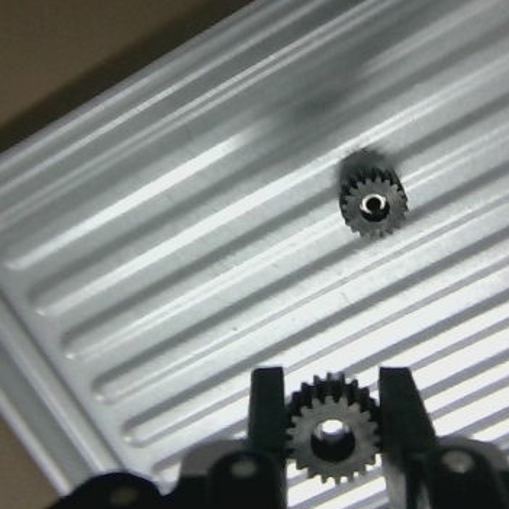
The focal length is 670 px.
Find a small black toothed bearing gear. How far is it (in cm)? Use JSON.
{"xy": [331, 414], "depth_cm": 13.6}
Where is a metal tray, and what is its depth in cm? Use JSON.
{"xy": [505, 41], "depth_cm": 21.0}
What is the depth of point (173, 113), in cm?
21.9
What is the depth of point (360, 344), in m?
0.234
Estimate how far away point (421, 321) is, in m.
0.231
